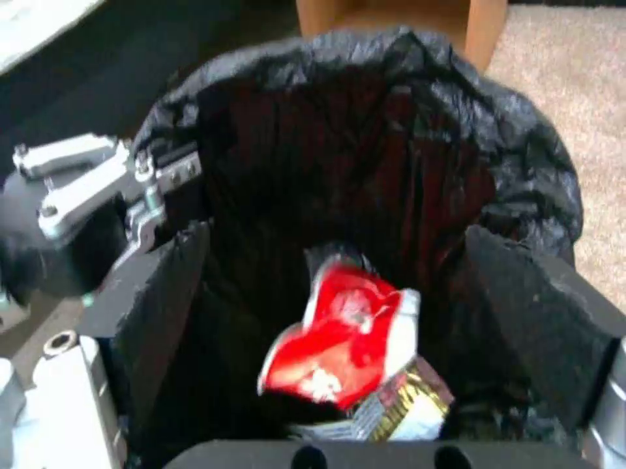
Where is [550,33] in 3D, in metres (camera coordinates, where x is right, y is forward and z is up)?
(0.577, 0.768, 0.371)

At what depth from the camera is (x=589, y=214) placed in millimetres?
505

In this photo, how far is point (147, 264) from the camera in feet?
0.29

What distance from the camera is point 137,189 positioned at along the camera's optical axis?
0.18 m

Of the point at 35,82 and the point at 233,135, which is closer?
the point at 233,135

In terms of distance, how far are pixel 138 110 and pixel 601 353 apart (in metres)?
0.72

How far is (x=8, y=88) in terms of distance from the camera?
0.43 m

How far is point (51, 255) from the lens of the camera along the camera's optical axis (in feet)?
0.50

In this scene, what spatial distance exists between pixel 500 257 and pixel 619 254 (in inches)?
20.83

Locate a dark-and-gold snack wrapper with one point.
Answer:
[407, 408]

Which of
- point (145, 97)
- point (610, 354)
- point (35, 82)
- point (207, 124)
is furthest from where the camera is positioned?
point (145, 97)

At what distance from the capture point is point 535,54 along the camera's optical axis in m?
0.74

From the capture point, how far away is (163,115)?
0.20 m

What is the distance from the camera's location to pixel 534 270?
8.8 centimetres

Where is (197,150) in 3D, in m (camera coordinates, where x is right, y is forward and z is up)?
(-0.079, 0.215, 0.044)

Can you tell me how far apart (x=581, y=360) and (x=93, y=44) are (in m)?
0.65

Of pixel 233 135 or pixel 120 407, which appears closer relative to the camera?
pixel 120 407

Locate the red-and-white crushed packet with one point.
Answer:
(340, 339)
